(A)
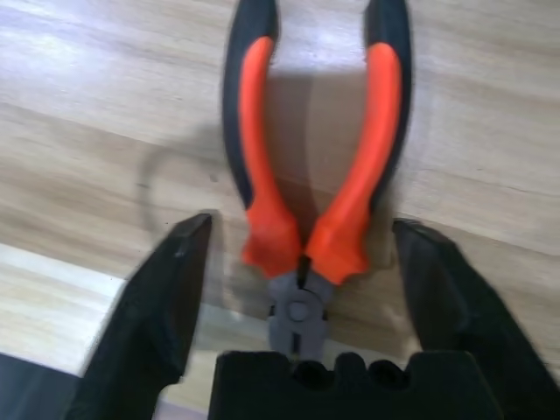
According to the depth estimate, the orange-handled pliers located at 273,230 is 0.110 m from the camera.
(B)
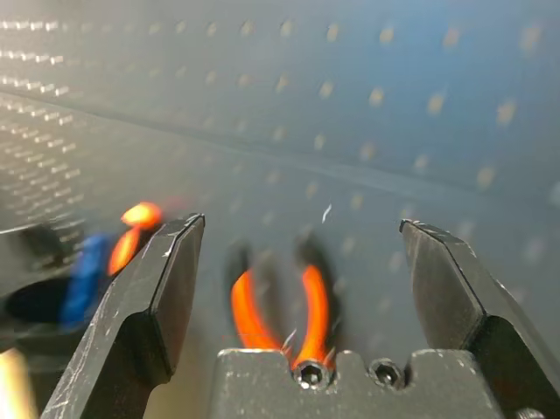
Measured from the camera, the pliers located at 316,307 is 0.189 m away.
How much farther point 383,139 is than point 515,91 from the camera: 0.031 m.
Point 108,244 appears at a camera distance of 0.254 m.
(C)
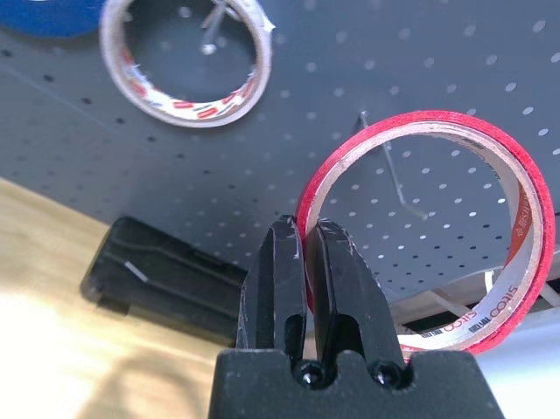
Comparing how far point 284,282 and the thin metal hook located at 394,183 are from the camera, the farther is the thin metal hook located at 394,183.
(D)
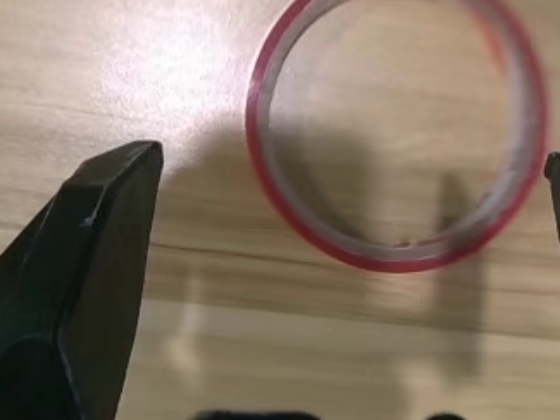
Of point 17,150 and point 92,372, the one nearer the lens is point 92,372.
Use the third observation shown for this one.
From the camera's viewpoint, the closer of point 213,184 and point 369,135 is point 369,135.
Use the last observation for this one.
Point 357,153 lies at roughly 0.210 m from the camera.
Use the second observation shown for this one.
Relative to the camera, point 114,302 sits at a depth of 0.078 m.
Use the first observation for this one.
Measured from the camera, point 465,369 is 0.062 m away.
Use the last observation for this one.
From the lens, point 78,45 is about 0.196 m away.
